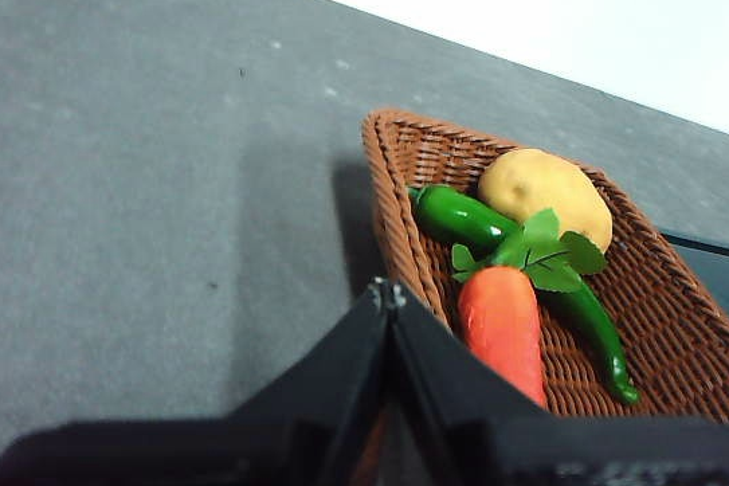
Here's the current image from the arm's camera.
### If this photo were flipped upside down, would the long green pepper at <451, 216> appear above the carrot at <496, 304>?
no

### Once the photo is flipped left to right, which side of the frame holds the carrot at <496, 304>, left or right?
left

